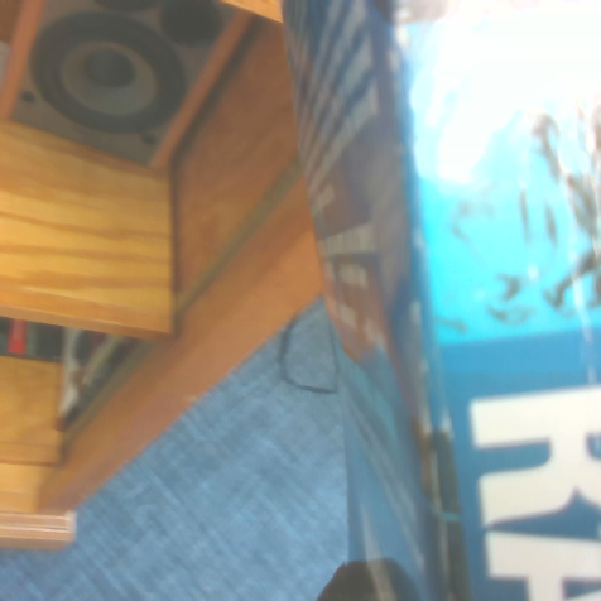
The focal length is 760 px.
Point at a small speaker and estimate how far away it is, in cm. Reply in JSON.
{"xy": [113, 76], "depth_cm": 59.4}
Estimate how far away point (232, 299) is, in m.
0.49
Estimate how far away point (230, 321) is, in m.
0.49
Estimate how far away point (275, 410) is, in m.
1.19
